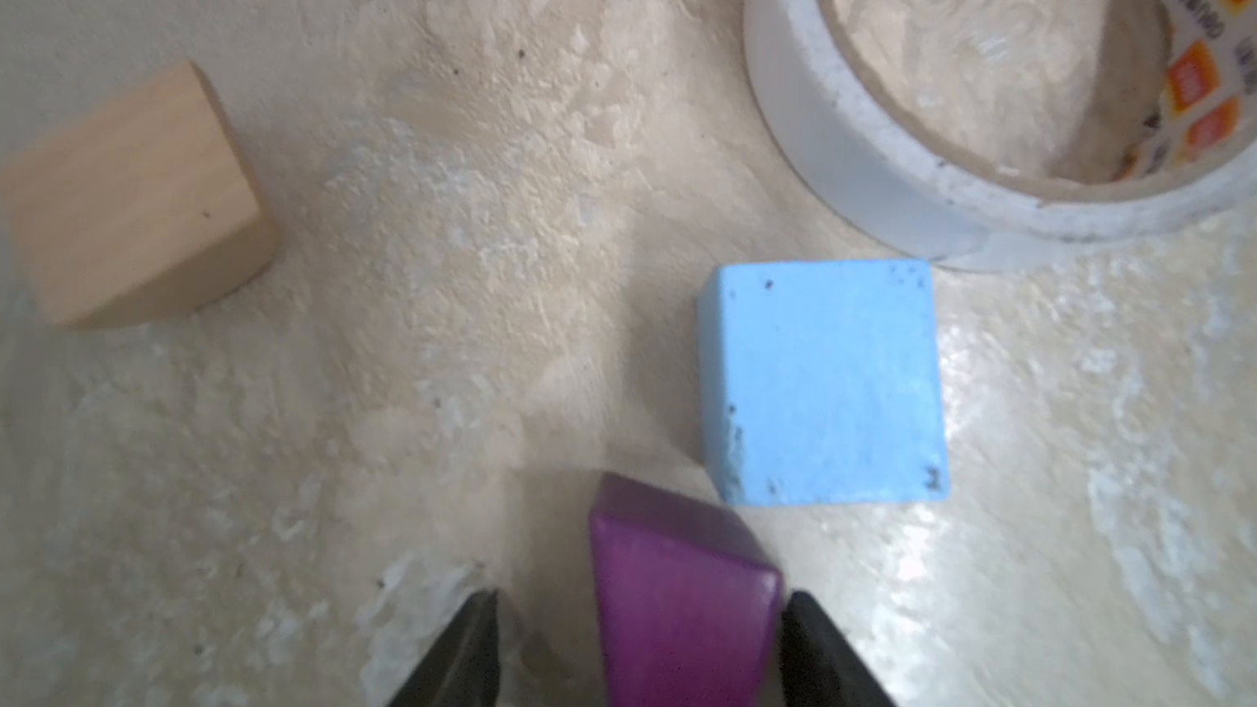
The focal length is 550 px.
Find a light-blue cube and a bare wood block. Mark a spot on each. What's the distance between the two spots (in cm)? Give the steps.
Light-blue cube: pixel (821, 382), depth ≈ 7.5 cm
Bare wood block: pixel (128, 200), depth ≈ 8.2 cm
Gap in the image plane ≈ 10.3 cm
Depth gap = 8.2 - 7.5 = 0.7 cm
Distance = √(gap in the image plane² + depth gap²) = √(10.3² + 0.7²) = 10.3 cm
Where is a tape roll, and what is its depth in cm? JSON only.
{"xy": [1035, 36], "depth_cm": 10.6}
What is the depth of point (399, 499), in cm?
9.6
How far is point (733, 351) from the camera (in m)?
0.075
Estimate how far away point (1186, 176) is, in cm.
7.9
